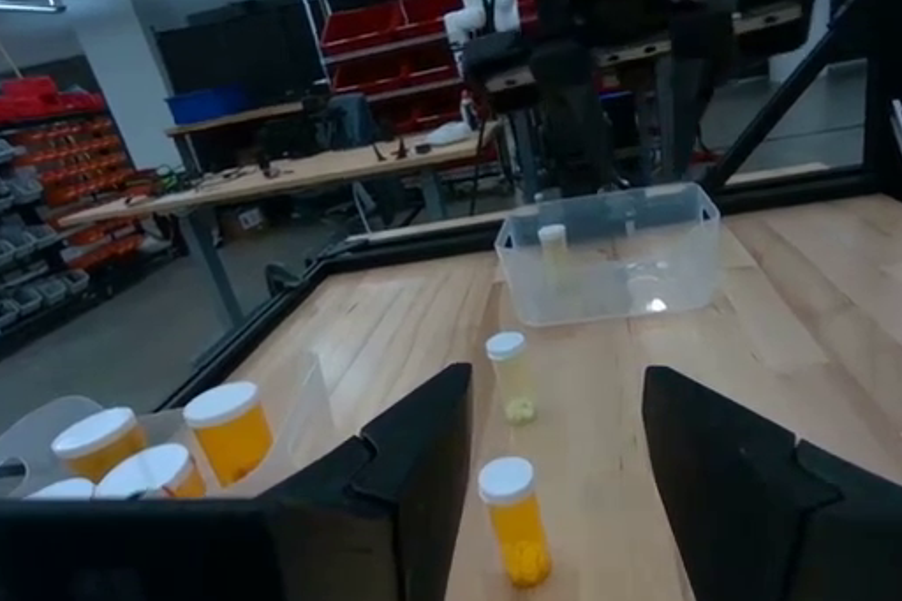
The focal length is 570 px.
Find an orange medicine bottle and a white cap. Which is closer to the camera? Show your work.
Orange medicine bottle: pixel (506, 480), depth ≈ 26.2 cm
White cap: pixel (96, 432), depth ≈ 34.9 cm
Compare the depths: 26.2 < 34.9
Closer: orange medicine bottle
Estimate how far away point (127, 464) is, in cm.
30.3
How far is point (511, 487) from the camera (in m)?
0.258
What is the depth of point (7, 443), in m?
0.344
